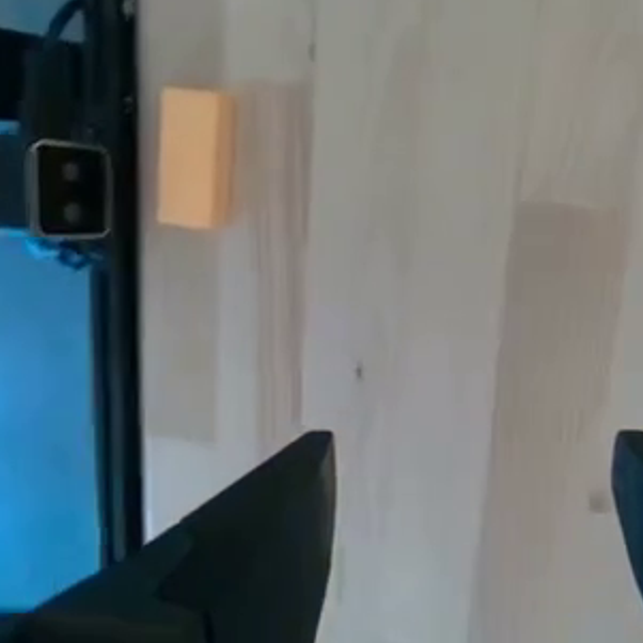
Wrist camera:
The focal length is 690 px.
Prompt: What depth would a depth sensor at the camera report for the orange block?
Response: Around 33 cm.

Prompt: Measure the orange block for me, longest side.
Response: Around 7 cm.

